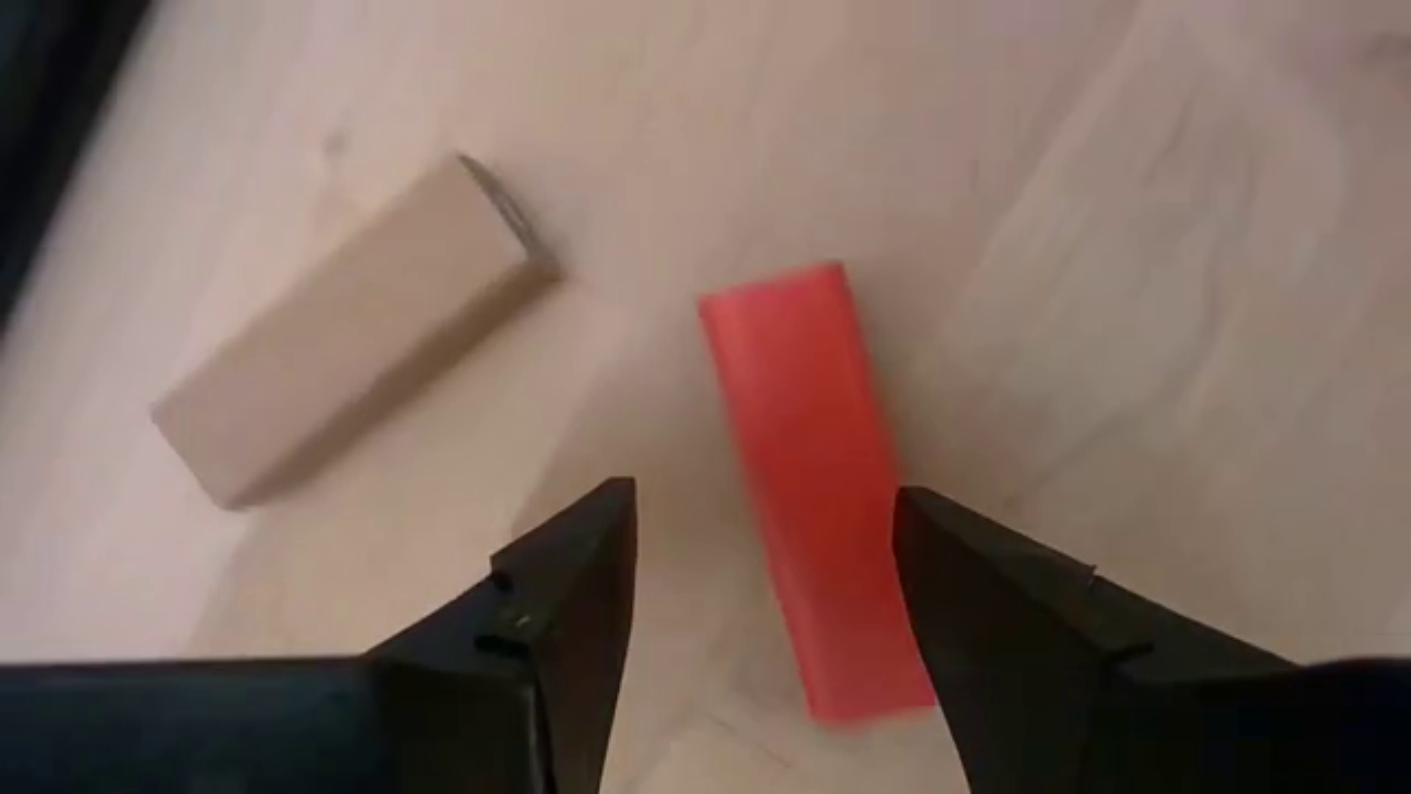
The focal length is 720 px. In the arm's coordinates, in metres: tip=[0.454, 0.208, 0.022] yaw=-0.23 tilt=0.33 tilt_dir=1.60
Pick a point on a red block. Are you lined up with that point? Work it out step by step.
Red block: at (814, 479)
Where the gripper would land: (777, 520)
Gap right in the picture ~ 0.006 m
Gap up in the picture ~ 0.006 m
Picture right, in the arm's axes = (cos(yaw), sin(yaw)) = (cos(-0.23), sin(-0.23)) = (0.974, -0.228)
Picture up, in the arm's axes = (-sin(yaw), cos(yaw)) = (0.228, 0.974)
Move = gap right * picture right + gap up * picture up = 0.006 * (0.974, -0.228) + 0.006 * (0.228, 0.974) = (0.007, 0.004) m
Target = tip + move = (0.454, 0.208) + (0.007, 0.004) = (0.461, 0.212) m
Distance to move = sqrt(0.007**2 + 0.004**2) = 0.008 m
Lined up (within 0.02 m)? 0.008 < 0.02, so yes
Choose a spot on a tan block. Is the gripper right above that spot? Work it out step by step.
Tan block: at (349, 325)
Where the gripper would land: (777, 520)
Gap right in the picture ~ -0.073 m
Gap up in the picture ~ 0.032 m
Picture right, in the arm's axes = (cos(yaw), sin(yaw)) = (cos(-0.23), sin(-0.23)) = (0.974, -0.228)
Picture up, in the arm's axes = (-sin(yaw), cos(yaw)) = (0.228, 0.974)
Move = gap right * picture right + gap up * picture up = -0.073 * (0.974, -0.228) + 0.032 * (0.228, 0.974) = (-0.064, 0.048) m
Target = tip + move = (0.454, 0.208) + (-0.064, 0.048) = (0.390, 0.256) m
Distance to move = sqrt((-0.064)**2 + 0.048**2) = 0.080 m
Lined up (within 0.02 m)? 0.080 >= 0.02, so no
